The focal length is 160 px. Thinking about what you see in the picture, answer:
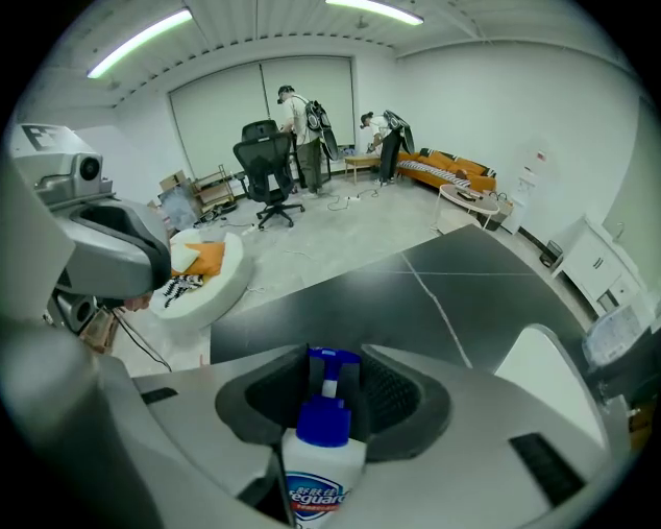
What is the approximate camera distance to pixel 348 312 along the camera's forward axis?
16.1cm

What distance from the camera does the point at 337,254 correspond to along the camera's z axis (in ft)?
4.726

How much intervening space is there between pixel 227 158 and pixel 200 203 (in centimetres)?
103.2

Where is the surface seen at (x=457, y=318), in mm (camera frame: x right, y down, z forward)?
(138, 59, 138)

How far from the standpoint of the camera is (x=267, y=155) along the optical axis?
1248mm

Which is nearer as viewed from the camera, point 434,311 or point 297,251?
point 434,311

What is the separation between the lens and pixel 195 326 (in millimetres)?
870

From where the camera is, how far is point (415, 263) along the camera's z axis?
200 millimetres

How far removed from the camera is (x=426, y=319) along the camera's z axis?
14.4 cm

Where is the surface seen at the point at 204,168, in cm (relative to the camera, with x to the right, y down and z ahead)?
(-246.7, -189.2, 235.0)

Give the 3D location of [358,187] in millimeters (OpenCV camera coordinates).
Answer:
(486, -1372, 2615)

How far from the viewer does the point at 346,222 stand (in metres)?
1.808

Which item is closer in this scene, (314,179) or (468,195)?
(468,195)

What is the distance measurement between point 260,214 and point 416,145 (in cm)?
346.6

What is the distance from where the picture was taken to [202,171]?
7.769 feet

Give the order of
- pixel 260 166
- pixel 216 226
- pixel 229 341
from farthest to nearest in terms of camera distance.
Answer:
1. pixel 216 226
2. pixel 260 166
3. pixel 229 341

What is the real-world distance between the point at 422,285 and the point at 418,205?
236.2cm

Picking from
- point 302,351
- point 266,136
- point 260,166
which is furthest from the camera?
point 260,166

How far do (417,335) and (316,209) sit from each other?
216.9cm

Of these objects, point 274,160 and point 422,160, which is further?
point 422,160

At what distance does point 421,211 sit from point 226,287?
7.706 ft

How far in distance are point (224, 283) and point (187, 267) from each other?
0.312 meters

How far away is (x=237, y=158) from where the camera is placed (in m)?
1.134
